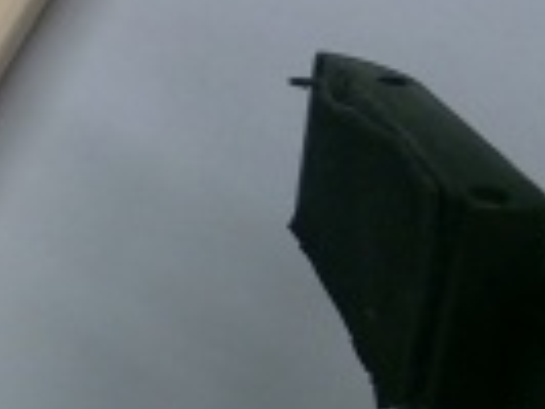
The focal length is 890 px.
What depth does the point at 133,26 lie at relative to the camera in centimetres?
17.6

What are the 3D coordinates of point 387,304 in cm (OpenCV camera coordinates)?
(1.0, 0.9, 8.9)

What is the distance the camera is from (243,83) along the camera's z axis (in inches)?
6.77

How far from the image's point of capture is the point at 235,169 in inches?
6.51

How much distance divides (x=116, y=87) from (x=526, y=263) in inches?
4.20

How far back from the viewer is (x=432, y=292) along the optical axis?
82mm

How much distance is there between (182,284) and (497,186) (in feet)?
0.280

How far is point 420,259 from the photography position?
0.082 meters

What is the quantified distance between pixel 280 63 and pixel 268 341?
5.3cm

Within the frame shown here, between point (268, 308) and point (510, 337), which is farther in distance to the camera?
point (268, 308)

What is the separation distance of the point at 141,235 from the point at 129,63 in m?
0.036

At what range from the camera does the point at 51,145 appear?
0.543 feet

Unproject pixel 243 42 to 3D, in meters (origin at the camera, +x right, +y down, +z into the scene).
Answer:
(-0.006, -0.031, 0.175)

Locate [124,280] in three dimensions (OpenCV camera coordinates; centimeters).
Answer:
(-2.6, 1.3, 15.7)

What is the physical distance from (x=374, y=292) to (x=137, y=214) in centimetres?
7.8

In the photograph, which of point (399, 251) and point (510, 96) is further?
point (510, 96)

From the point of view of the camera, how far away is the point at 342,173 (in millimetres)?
98

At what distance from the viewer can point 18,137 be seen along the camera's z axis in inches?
6.53

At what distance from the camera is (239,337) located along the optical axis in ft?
0.508

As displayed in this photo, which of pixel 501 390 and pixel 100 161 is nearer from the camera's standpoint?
pixel 501 390

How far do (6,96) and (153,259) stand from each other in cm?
4.5
